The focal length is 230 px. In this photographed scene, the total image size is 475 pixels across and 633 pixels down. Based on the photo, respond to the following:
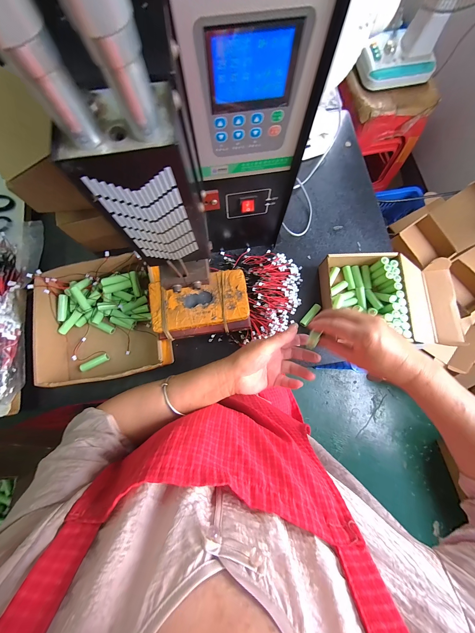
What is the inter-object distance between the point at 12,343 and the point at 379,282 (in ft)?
2.176

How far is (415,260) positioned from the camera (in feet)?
2.453

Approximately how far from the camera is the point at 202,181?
28.9 cm

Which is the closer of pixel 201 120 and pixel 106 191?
pixel 106 191

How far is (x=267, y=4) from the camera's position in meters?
0.155

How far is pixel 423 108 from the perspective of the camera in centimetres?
85.8

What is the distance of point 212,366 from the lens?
1.031 ft

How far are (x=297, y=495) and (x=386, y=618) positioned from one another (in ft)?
0.263

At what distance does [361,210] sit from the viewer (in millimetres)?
507

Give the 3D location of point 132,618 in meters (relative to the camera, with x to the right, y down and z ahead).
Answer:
(-0.061, 0.175, 0.133)

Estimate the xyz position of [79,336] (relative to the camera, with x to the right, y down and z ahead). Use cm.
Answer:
(-30.4, 3.8, 44.2)

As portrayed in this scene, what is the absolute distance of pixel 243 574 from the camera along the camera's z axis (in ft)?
0.489

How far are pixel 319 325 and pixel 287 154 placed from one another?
0.693ft

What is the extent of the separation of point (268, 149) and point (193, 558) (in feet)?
1.227

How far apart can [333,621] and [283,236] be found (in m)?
0.497

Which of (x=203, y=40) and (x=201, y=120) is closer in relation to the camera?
(x=203, y=40)

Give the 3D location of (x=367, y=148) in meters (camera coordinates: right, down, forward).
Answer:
(0.531, -0.688, 0.938)

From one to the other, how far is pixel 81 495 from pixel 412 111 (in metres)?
1.382

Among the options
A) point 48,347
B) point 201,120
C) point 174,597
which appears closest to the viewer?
point 174,597

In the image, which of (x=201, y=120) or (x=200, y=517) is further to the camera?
(x=201, y=120)

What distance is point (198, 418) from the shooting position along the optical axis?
0.276 m

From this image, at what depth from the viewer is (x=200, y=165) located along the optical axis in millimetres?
267

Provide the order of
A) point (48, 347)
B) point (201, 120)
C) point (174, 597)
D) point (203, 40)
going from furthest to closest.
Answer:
1. point (48, 347)
2. point (201, 120)
3. point (203, 40)
4. point (174, 597)
